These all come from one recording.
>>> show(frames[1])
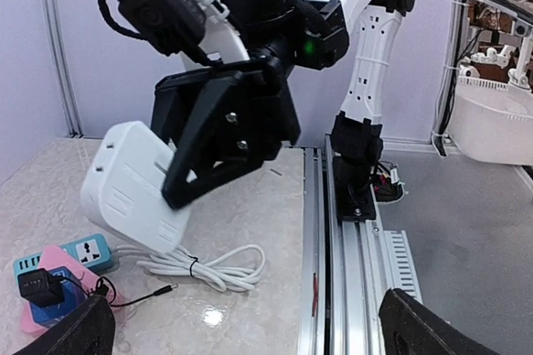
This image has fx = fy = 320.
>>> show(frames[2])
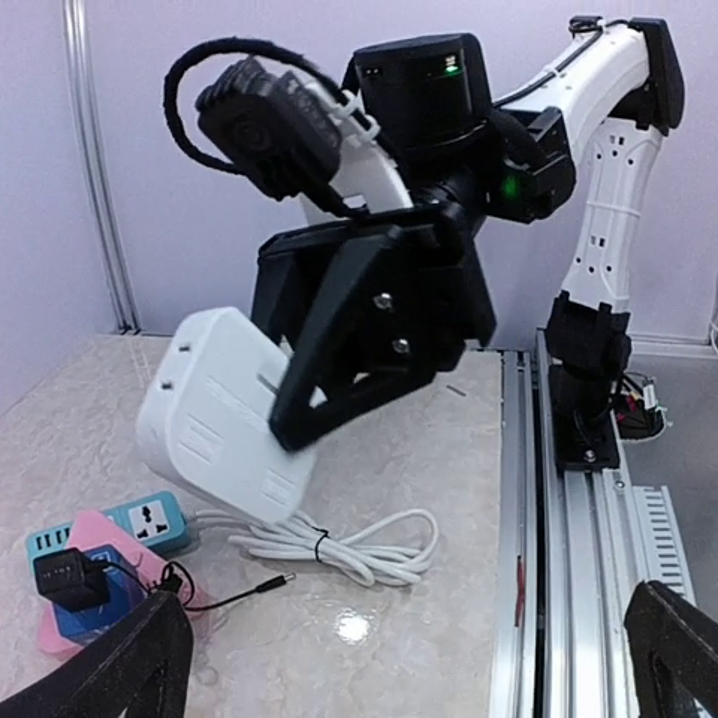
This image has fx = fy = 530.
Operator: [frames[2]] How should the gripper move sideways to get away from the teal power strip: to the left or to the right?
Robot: Right.
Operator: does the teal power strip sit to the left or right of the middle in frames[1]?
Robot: Left.
